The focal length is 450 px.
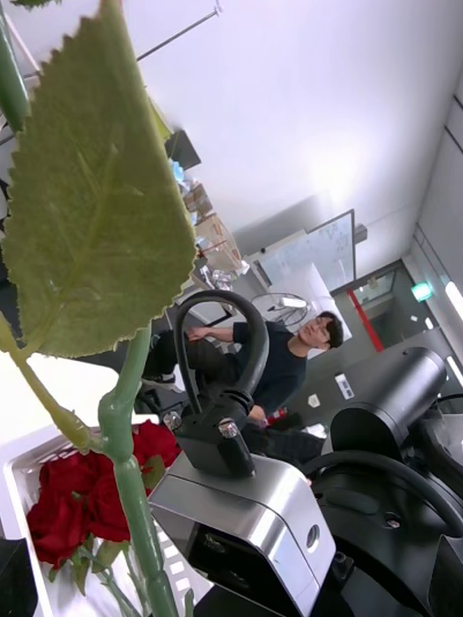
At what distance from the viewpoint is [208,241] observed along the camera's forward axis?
265.8 centimetres

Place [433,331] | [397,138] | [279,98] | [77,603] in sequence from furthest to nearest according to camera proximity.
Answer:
[433,331], [397,138], [279,98], [77,603]

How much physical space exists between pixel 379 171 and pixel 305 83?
1499 millimetres

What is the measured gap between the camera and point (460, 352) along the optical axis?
507.4 cm

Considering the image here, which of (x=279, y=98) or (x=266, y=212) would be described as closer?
(x=279, y=98)

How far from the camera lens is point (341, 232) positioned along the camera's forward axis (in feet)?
13.915

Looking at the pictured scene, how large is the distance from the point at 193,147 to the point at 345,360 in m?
3.380

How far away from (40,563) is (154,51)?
2117 millimetres

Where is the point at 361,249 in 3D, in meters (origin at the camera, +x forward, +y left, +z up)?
(5.068, -1.457, 0.655)

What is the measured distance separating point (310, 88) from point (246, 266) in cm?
122.4

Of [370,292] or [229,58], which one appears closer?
[229,58]

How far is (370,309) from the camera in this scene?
17.835ft

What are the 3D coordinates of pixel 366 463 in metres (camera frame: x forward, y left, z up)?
(0.211, -0.064, -0.074)

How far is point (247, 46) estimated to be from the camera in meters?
2.257

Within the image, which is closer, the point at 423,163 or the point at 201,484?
the point at 201,484

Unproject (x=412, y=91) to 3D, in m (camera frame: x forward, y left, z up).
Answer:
(3.186, -1.268, 1.520)

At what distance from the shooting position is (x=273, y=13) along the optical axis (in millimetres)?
2171

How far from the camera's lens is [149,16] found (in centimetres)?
187.3

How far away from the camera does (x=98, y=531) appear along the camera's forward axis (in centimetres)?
51.2

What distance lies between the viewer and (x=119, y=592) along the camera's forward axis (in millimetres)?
618

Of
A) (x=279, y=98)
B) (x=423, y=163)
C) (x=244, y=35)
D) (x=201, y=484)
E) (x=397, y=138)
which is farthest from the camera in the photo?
(x=423, y=163)

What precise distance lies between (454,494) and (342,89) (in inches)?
120.45

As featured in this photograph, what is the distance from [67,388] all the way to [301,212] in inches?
131.54
